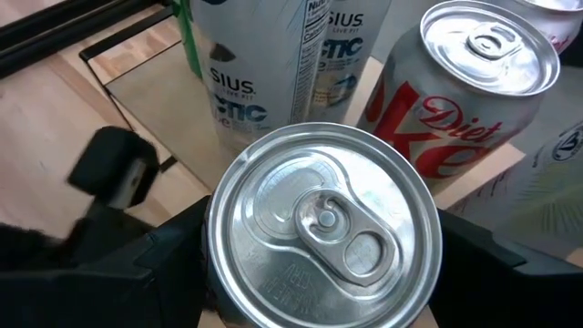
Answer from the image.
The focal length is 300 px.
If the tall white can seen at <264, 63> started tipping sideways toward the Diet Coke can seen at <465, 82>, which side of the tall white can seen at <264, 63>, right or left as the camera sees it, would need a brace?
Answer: Right
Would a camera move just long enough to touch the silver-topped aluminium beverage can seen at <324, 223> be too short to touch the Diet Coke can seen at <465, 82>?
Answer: Yes
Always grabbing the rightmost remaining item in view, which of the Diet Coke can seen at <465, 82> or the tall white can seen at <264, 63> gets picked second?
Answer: The tall white can
